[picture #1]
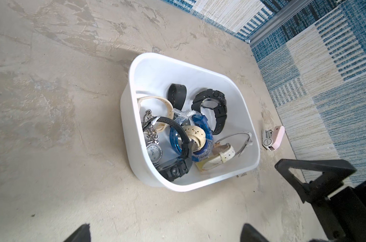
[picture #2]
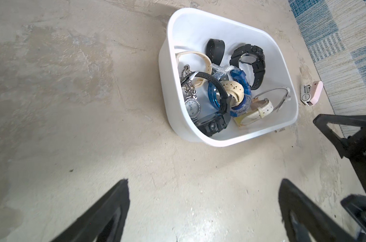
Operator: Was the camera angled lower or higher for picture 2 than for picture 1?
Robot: lower
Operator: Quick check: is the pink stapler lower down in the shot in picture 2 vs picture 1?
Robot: no
